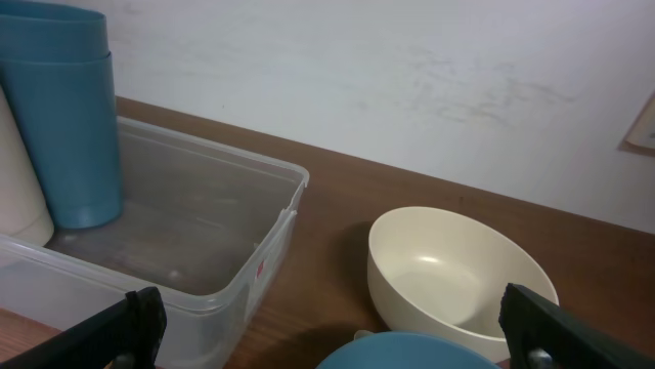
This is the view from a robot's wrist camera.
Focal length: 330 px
**Question:** Am I, at my fingertips, closer than 20 inches to the blue cup at [59, 92]? Answer yes or no.
**Answer:** yes

**Question:** What left-right shift would put the TCP in line with the container at [194, 242]? Tell me briefly.
**Answer:** Close to 5.6 inches left.

**Question:** What is the projected distance from the fingertips to the container at [194, 242] along the approach direction? Tell me briefly.
**Answer:** Still 8.9 inches.

